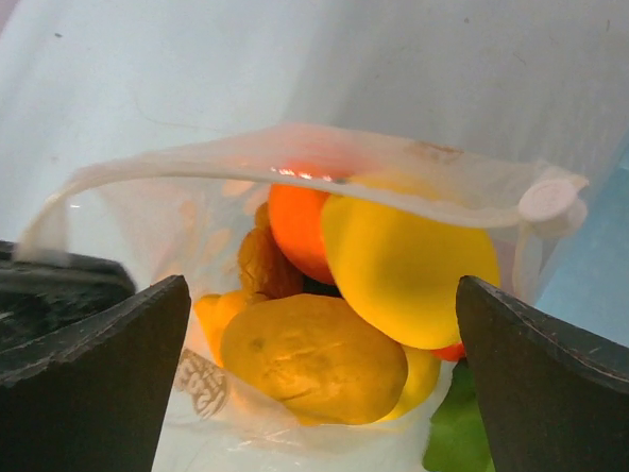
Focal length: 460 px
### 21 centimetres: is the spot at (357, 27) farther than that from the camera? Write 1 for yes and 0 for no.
1

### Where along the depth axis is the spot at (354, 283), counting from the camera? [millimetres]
Its depth is about 177 millimetres.

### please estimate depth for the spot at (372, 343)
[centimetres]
That's 19.5 centimetres.

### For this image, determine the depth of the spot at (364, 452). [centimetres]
Roughly 30.9 centimetres from the viewpoint.

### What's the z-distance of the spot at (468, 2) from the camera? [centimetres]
The camera is 37.9 centimetres from the spot at (468, 2).

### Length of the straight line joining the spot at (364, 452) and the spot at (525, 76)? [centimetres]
Estimated: 30.2 centimetres.

